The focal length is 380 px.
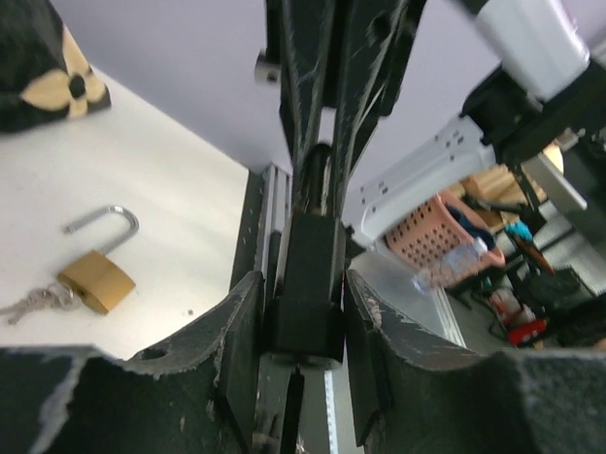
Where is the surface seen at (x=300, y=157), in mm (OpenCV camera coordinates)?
(-1, -28, 153)

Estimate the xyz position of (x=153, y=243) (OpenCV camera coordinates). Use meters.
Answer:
(-0.181, 0.019, 0.461)

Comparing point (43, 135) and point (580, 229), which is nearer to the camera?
point (43, 135)

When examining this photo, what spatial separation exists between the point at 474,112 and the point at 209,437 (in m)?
0.460

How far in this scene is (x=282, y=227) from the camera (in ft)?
2.187

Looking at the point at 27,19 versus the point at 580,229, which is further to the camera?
the point at 580,229

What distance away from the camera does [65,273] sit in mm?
348

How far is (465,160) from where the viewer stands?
1.398ft

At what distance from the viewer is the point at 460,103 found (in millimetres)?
717

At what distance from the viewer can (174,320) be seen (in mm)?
413

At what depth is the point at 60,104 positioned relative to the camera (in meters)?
0.449

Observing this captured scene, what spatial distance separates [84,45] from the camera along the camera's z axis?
63.8 centimetres

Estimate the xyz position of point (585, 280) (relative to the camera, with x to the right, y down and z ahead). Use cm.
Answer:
(243.0, 46.4, 319.0)

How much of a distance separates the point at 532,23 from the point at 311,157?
0.904 ft

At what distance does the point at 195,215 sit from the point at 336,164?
426 millimetres

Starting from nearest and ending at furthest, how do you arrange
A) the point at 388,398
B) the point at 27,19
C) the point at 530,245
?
the point at 388,398 → the point at 27,19 → the point at 530,245

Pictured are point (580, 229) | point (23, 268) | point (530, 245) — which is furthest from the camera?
point (580, 229)

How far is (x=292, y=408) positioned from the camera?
12.1 centimetres

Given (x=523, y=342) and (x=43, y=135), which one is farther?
(x=523, y=342)

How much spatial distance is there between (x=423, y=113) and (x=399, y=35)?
60.4cm

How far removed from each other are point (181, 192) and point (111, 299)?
0.739ft

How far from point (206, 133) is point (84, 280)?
0.422m

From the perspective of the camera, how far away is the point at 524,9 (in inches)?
11.28
